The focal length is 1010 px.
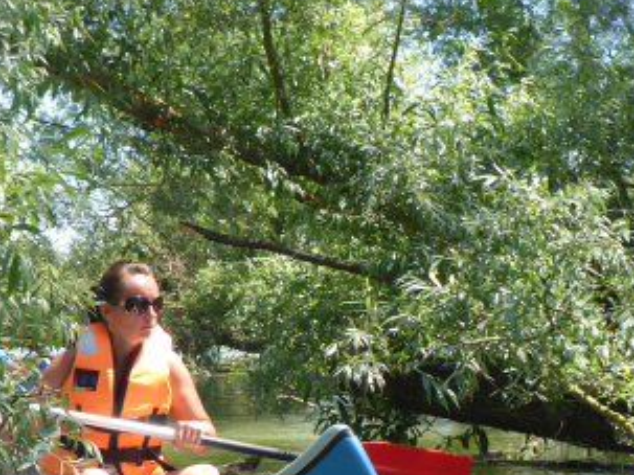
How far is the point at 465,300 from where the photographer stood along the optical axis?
5815mm

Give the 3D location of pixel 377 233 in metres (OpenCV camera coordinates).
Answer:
(0.42, -0.02, 7.07)

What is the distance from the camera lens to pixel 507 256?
5.88m

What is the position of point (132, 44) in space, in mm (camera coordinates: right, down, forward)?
(-1194, -1236, 6674)

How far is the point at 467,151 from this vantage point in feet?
21.9

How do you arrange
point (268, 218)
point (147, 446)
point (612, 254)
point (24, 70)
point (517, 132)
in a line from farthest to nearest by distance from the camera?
point (268, 218) > point (517, 132) > point (612, 254) > point (147, 446) > point (24, 70)

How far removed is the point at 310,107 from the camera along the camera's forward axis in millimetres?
7145

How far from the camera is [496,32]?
969 cm

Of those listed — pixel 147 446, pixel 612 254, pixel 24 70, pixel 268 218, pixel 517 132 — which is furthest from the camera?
pixel 268 218

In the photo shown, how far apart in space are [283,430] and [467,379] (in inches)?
268

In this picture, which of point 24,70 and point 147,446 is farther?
point 147,446

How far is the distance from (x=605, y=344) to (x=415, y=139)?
6.17 ft

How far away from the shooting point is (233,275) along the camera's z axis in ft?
42.4

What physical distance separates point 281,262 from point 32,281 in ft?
14.4

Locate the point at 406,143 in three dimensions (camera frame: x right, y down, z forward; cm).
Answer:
(58, -61, 677)

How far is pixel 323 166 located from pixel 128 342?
2.75 meters

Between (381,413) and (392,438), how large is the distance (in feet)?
0.72

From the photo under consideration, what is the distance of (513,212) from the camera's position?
5.93 meters

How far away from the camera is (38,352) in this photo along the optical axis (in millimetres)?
3866

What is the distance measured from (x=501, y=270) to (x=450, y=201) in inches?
33.9

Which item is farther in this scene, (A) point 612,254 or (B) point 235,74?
(B) point 235,74

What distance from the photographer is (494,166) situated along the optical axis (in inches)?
252
